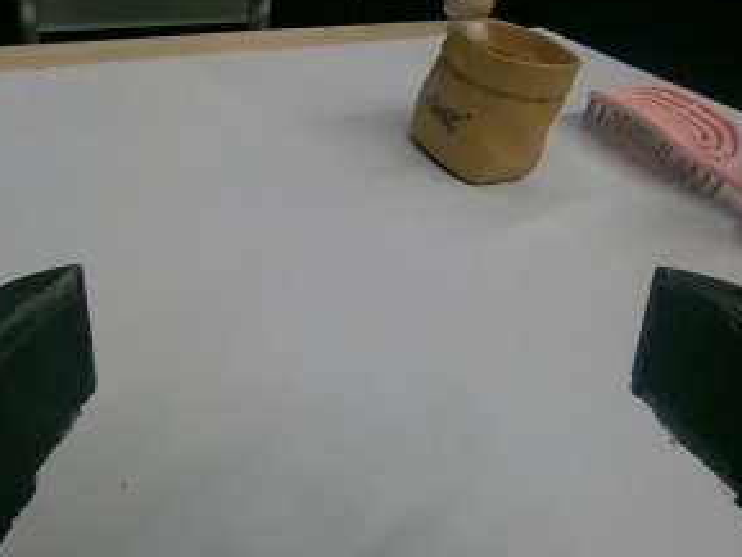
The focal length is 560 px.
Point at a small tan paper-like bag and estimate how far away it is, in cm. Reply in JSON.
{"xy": [494, 101], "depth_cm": 30.6}
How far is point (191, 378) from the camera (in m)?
0.196
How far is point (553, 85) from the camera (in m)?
0.302
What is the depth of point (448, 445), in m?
0.193
